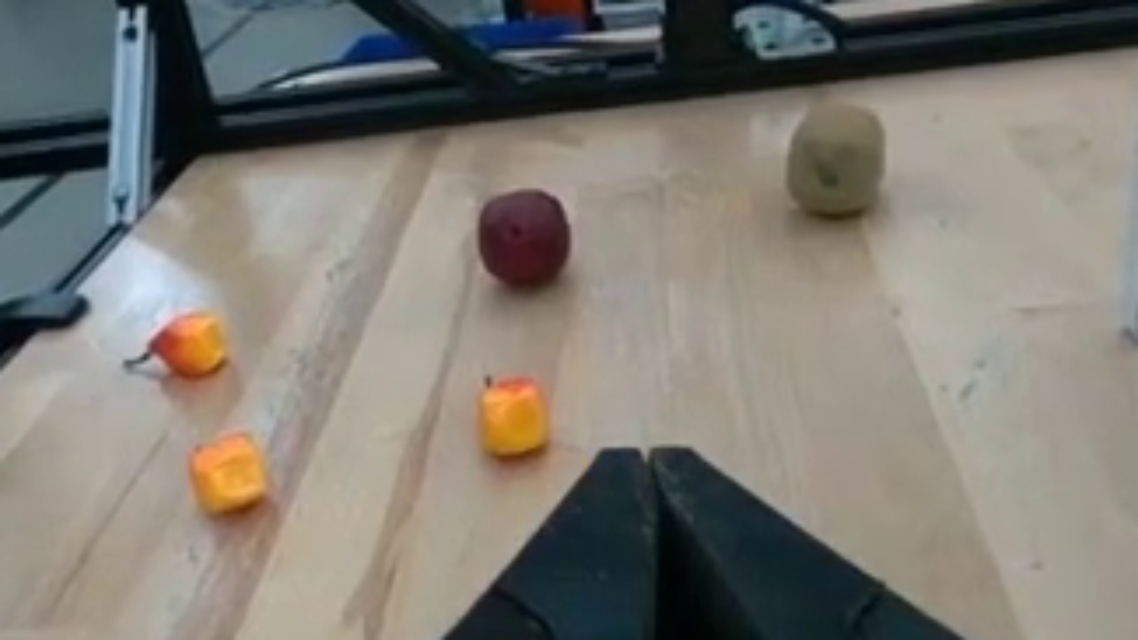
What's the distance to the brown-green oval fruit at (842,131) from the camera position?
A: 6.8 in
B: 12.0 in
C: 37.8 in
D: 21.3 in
D

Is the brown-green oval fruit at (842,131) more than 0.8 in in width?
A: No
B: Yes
B

